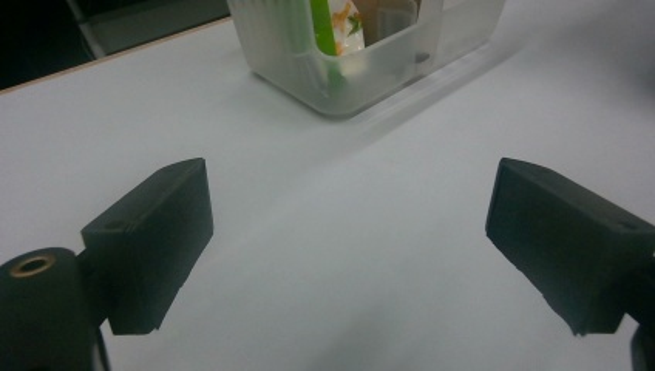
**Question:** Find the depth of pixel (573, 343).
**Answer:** 13.1 cm.

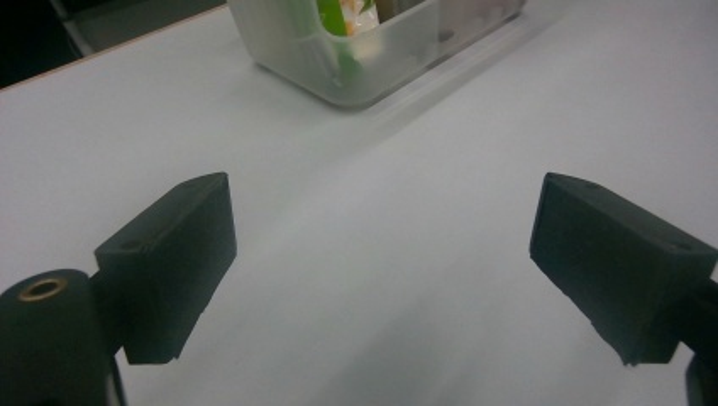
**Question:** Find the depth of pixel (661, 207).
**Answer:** 16.7 cm.

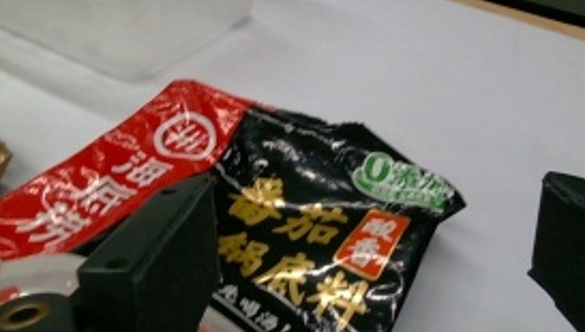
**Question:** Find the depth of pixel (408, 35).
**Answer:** 35.4 cm.

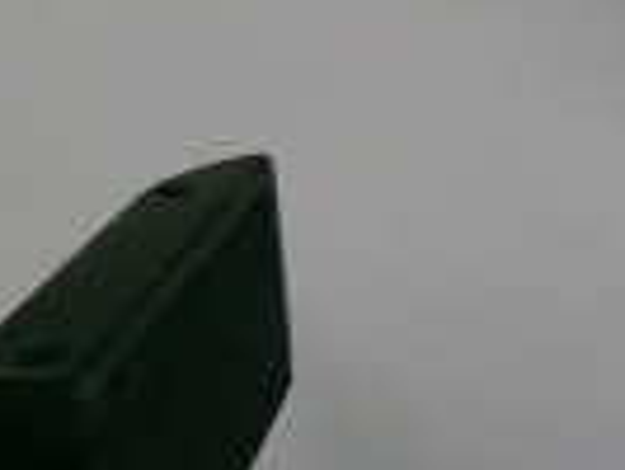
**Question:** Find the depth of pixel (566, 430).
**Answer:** 14.5 cm.

